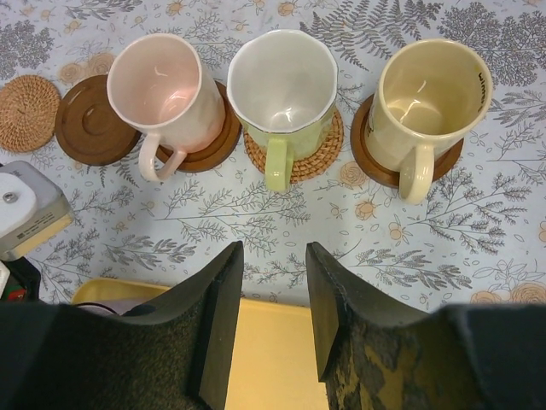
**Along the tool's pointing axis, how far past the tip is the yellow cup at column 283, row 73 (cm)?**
The yellow cup at column 283, row 73 is 19.9 centimeters ahead.

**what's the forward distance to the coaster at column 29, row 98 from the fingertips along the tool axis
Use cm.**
28.5 centimeters from the fingertips.

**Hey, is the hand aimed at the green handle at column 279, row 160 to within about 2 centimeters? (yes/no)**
no

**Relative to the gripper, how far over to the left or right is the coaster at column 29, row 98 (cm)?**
About 30.7 centimeters to the left.

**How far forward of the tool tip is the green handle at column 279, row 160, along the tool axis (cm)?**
That'd be 10.6 centimeters.

